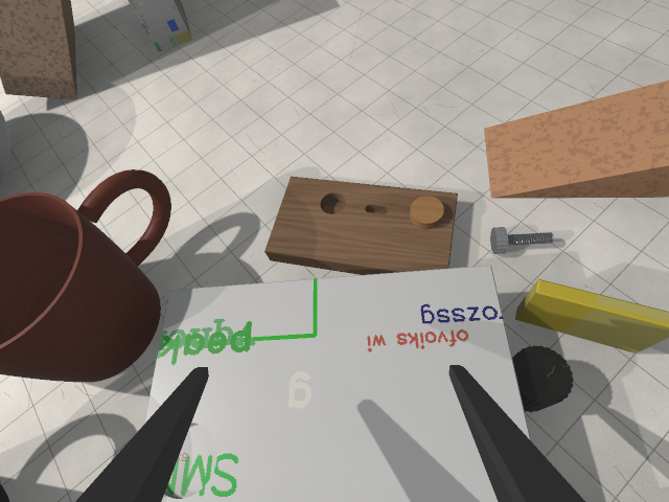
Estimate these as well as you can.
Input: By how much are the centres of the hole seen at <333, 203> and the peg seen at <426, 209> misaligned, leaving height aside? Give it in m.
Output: 0.05 m.
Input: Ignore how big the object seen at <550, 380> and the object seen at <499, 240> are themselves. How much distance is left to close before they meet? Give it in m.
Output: 0.05 m.
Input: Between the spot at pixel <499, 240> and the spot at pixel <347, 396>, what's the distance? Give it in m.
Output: 0.11 m.
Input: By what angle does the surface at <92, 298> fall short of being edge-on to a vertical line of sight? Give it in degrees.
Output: 2°.
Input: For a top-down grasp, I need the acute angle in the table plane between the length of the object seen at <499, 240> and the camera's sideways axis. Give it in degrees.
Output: 1°.
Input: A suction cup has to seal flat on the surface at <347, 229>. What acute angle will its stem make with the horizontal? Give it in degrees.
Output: 90°.
